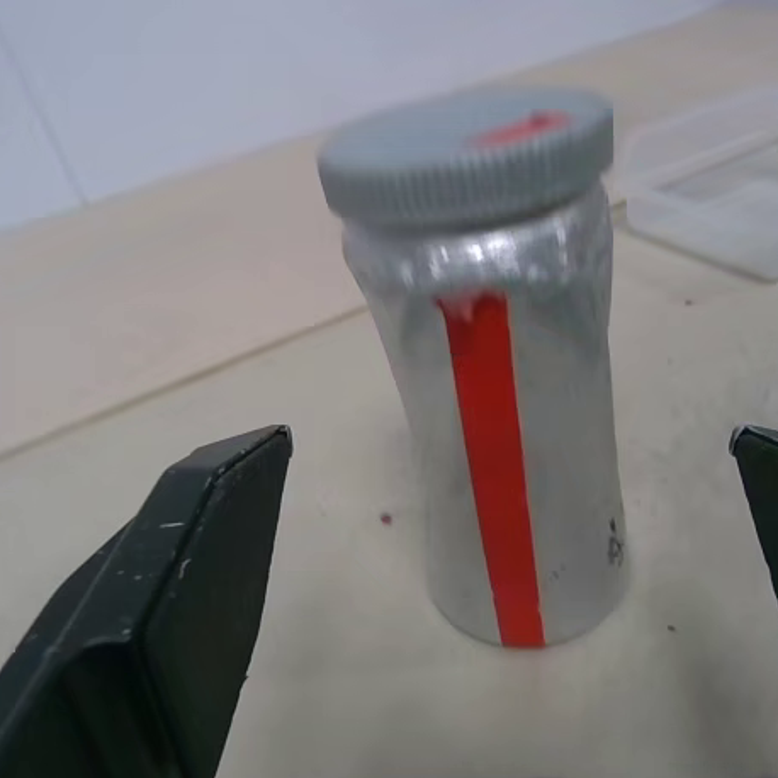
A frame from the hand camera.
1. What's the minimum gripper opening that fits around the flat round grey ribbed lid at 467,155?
approx. 19 millimeters
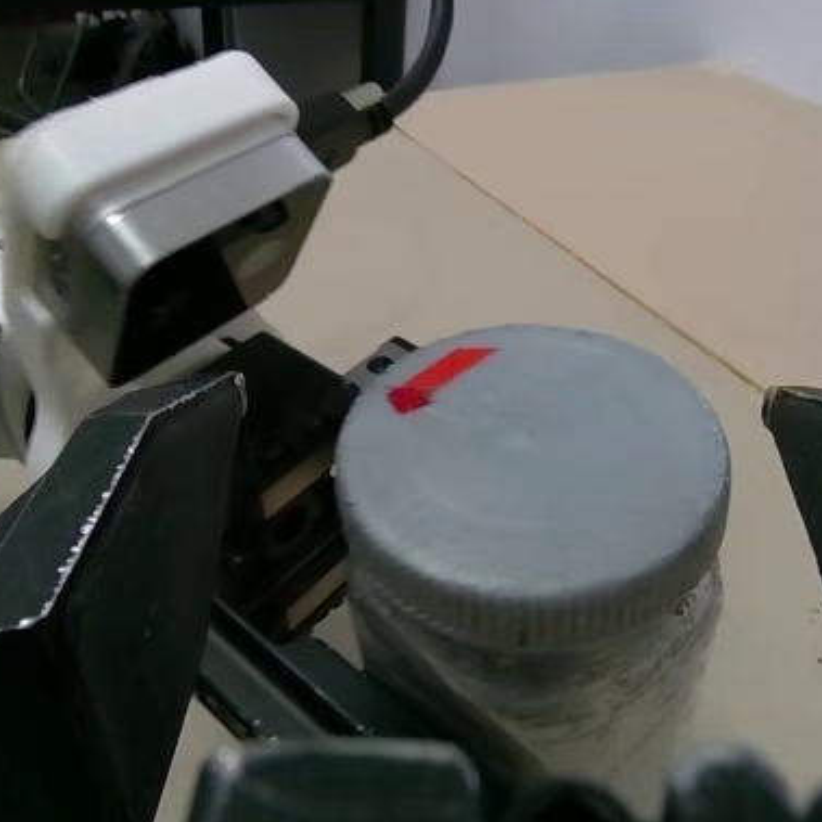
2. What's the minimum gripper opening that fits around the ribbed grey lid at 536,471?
approx. 47 millimeters
